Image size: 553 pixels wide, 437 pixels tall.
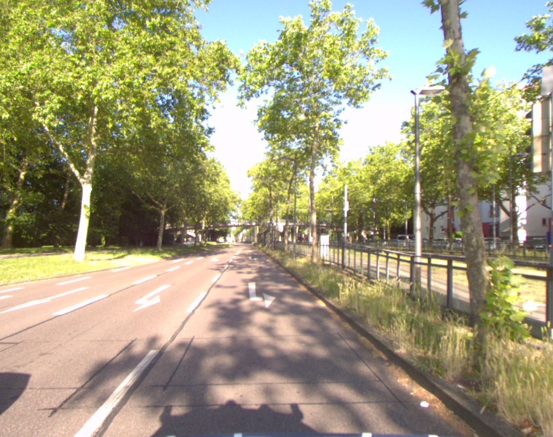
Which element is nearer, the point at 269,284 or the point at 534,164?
the point at 534,164

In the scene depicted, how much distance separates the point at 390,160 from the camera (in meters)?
41.9

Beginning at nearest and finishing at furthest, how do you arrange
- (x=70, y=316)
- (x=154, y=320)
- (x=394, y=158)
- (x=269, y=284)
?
(x=154, y=320), (x=70, y=316), (x=269, y=284), (x=394, y=158)

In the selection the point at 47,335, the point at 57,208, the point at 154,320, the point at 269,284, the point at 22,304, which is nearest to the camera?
the point at 47,335

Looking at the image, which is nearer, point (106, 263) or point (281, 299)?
point (281, 299)

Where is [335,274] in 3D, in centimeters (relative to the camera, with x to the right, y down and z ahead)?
(173, 179, 1221)

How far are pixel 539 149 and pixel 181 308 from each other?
7.75 meters

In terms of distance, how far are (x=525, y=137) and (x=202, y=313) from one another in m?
35.1

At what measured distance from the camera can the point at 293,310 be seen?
8.72 m

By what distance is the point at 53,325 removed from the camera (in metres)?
7.48

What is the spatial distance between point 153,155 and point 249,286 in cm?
1548

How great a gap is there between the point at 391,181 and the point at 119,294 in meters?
41.7

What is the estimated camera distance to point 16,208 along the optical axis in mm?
29608

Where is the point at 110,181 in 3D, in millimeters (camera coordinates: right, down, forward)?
(-22103, -4811, 48018)

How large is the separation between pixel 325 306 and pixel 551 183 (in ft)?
15.0

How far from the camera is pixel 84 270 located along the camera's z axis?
1871 cm

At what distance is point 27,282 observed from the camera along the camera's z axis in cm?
1435

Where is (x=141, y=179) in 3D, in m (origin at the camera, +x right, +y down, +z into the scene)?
(-16.77, -4.74, 45.05)

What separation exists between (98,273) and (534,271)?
796 inches

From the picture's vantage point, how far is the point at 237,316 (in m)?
8.15

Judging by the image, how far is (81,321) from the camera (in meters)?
7.83

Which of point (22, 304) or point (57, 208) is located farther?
point (57, 208)

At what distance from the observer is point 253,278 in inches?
621
